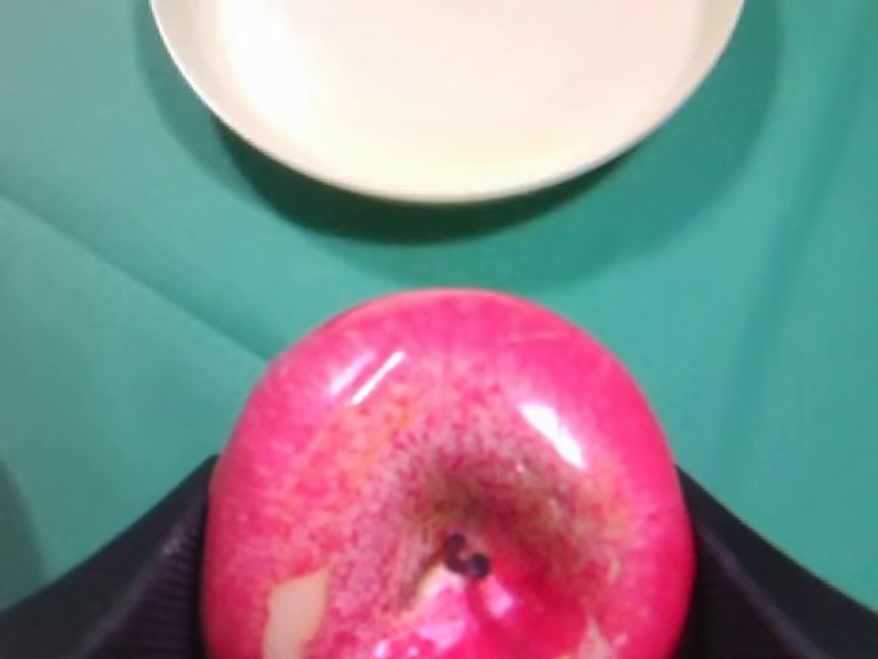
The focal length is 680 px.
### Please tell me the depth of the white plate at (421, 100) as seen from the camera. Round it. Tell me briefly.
Roughly 8 in from the viewpoint.

